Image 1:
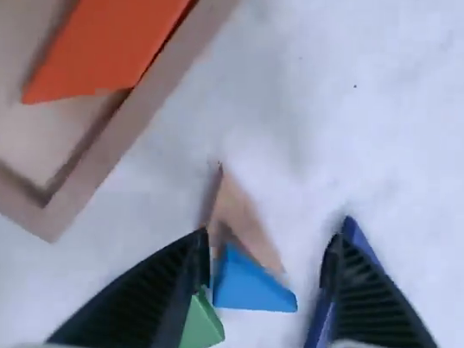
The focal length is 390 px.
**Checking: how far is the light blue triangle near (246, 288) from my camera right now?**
About 14.1 centimetres

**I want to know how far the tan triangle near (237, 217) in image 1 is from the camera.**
About 14.2 centimetres

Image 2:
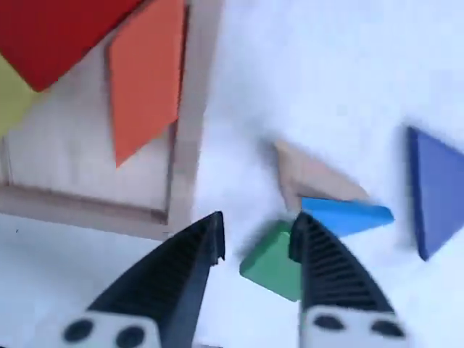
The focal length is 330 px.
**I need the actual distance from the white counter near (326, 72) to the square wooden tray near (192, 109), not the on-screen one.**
About 5.2 centimetres

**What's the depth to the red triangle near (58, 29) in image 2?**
About 10.9 centimetres

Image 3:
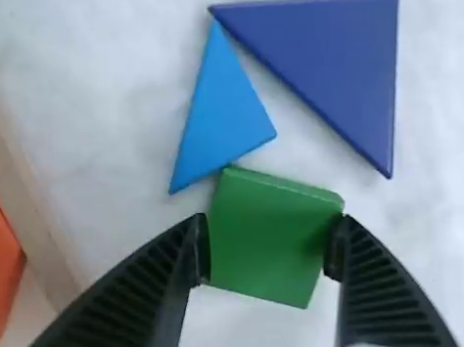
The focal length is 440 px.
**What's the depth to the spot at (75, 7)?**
About 12.4 centimetres

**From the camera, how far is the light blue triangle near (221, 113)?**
About 12.0 centimetres

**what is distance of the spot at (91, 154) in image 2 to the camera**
About 14.0 centimetres

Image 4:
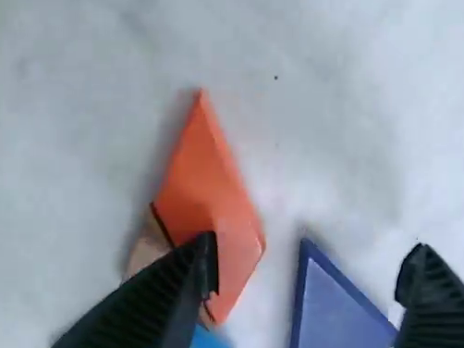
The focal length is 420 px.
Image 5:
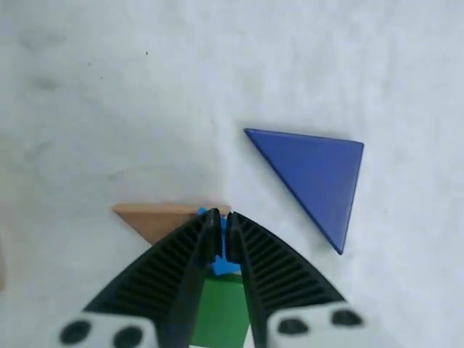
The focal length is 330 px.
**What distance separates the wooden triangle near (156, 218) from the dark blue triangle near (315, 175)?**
About 6.8 centimetres

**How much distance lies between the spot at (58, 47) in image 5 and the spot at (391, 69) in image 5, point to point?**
About 12.7 centimetres

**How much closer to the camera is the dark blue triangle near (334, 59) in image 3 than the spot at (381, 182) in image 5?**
2.3 centimetres

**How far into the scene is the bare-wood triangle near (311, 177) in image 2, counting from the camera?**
About 13.7 centimetres

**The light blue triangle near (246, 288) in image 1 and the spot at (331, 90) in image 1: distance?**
About 7.6 centimetres

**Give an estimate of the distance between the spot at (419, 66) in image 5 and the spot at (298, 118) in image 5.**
About 5.0 centimetres

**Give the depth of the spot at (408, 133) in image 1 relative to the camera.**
About 14.4 centimetres

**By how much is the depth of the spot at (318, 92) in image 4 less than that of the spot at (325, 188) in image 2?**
3.0 centimetres

